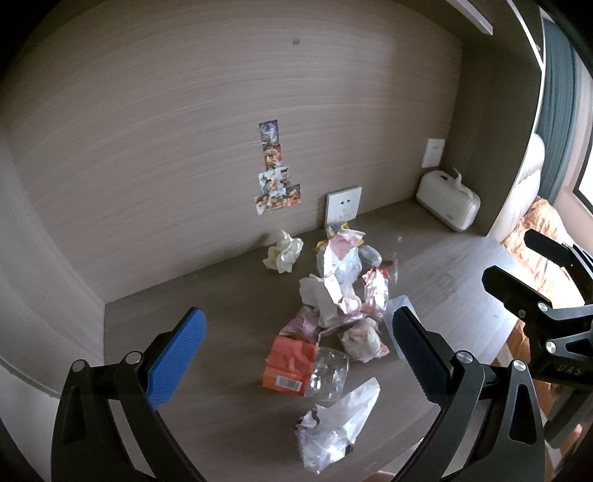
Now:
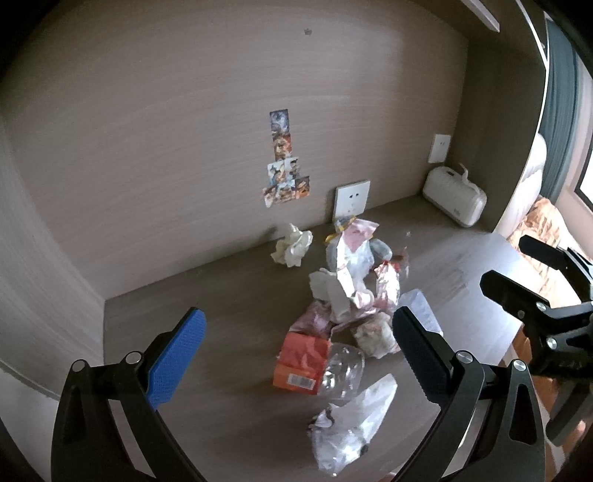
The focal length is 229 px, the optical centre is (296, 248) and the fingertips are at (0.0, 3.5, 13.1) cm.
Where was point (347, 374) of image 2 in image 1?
[334, 376]
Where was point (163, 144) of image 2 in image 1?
[157, 155]
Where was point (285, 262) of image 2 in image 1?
[277, 268]
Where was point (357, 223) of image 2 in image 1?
[342, 233]
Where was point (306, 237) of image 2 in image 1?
[296, 245]
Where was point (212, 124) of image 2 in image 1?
[203, 136]
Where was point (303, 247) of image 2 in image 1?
[294, 253]
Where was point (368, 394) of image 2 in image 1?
[353, 397]
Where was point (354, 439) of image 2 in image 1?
[338, 439]
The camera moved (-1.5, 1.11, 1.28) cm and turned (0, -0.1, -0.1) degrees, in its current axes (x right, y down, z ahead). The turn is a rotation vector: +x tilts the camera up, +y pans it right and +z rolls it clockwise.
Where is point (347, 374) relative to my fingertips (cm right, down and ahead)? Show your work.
Same point in image 1: (334, 376)
Lens distortion: too large to triangulate
Depth by eye ≈ 23.8 cm
Right of the camera ≈ 6.1 cm
Down from the camera ≈ 14.9 cm
From the fingertips = (right, down, depth) − fingertips = (6.1, 14.9, 23.8) − (0.0, 3.5, 13.1) = (6.1, 11.4, 10.7) cm
Between the fingers? no
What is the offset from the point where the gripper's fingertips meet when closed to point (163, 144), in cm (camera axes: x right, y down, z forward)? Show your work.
Same point in image 1: (157, 155)
Lens distortion: too large to triangulate
Depth by eye ≈ 23.6 cm
Right of the camera ≈ -17.1 cm
Down from the camera ≈ -13.5 cm
From the fingertips = (right, down, depth) − fingertips = (-17.1, -13.5, 23.6) − (0.0, 3.5, 13.1) = (-17.1, -17.0, 10.5) cm
Between the fingers? no
